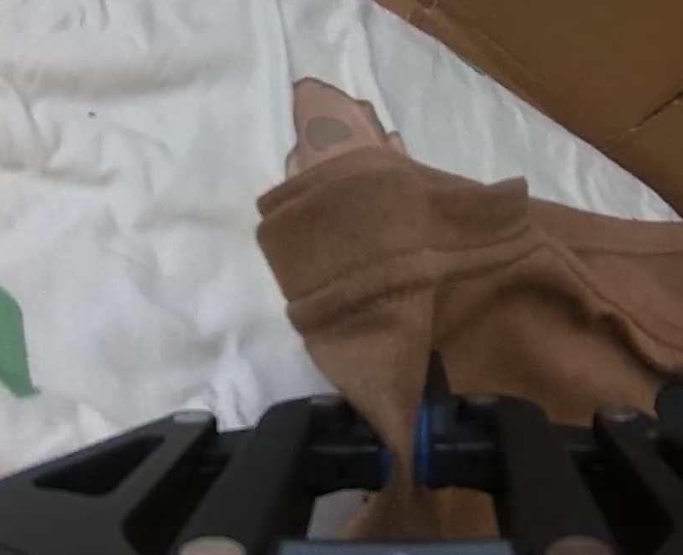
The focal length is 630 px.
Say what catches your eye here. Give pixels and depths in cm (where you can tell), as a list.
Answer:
- white bedsheet (22, 133): 22.5 cm
- brown fleece garment (514, 280)

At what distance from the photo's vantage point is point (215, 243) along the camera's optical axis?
10.24 inches

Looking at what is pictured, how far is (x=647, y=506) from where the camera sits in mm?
67

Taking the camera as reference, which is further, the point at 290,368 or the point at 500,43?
the point at 500,43

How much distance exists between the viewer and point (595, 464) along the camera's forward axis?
0.281 feet

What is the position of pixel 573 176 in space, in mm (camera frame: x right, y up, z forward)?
(171, 73, 434)

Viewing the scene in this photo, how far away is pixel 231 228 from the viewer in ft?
0.878

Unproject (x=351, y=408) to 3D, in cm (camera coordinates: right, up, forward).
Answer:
(0.2, -2.3, 10.7)

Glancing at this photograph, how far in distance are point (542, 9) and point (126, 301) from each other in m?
0.367

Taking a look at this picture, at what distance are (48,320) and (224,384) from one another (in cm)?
7.2

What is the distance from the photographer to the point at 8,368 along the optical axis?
0.194 metres

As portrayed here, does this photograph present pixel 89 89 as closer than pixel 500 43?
Yes

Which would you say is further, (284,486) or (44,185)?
(44,185)

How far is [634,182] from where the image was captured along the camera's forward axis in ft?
1.551

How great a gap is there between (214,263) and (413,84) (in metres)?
0.189

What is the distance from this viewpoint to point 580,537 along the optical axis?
60 mm

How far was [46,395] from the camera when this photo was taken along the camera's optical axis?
7.84 inches

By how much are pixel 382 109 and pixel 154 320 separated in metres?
0.182
